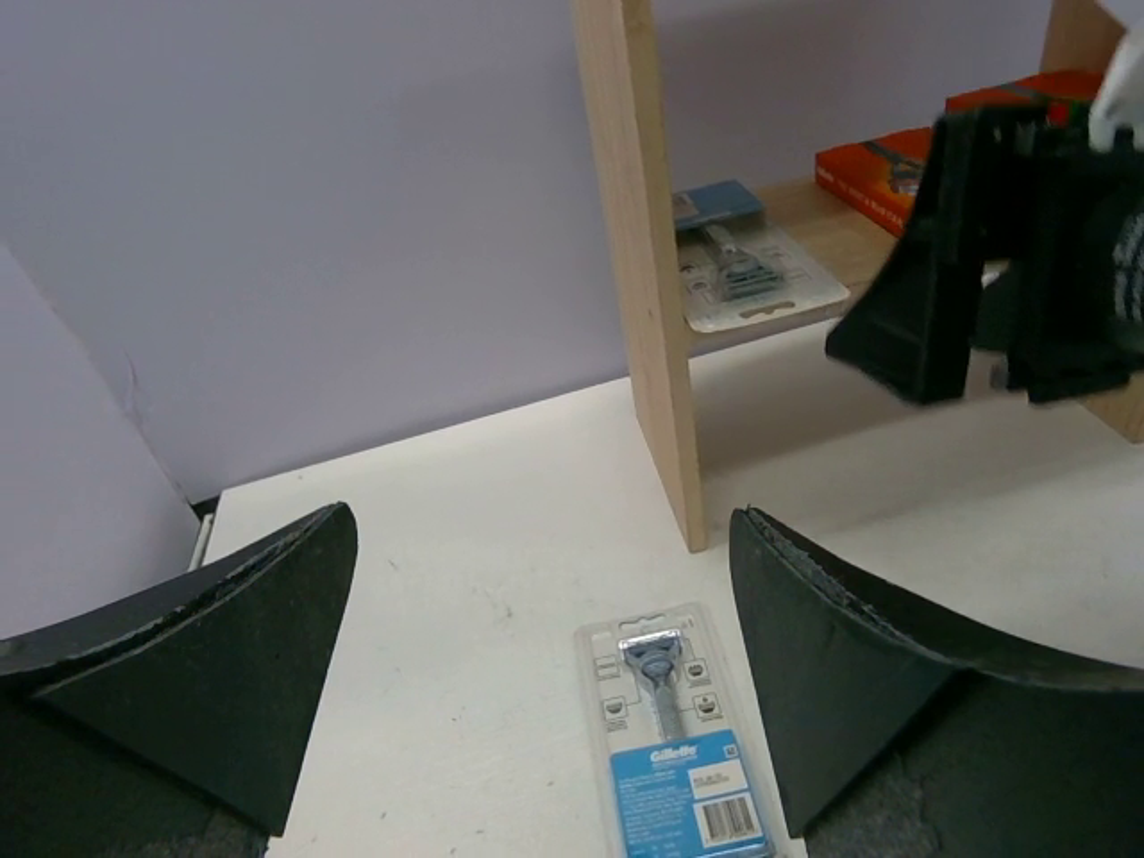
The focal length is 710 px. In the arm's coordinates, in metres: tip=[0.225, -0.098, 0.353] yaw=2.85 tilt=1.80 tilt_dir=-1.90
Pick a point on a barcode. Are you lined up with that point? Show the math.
Barcode: pixel (728, 821)
Where the gripper would land if it went straight down: below the image
Error right in the image ≈ 0.039 m
Error up in the image ≈ 0.075 m
Image right, in the arm's axes = (cos(yaw), sin(yaw)) = (cos(2.85), sin(2.85)) = (-0.958, 0.287)
Image up, in the arm's axes = (-sin(yaw), cos(yaw)) = (-0.287, -0.958)
Move = error right × image right + error up × image up = 0.039 × (-0.958, 0.287) + 0.075 × (-0.287, -0.958) = (-0.059, -0.061) m
New position = tip + move = (0.225, -0.098) + (-0.059, -0.061) = (0.166, -0.159) m
Distance to move = √((-0.059)² + (-0.061)²) = 0.085 m
Lined up (within 0.02 m)? 0.085 ≥ 0.02, so no
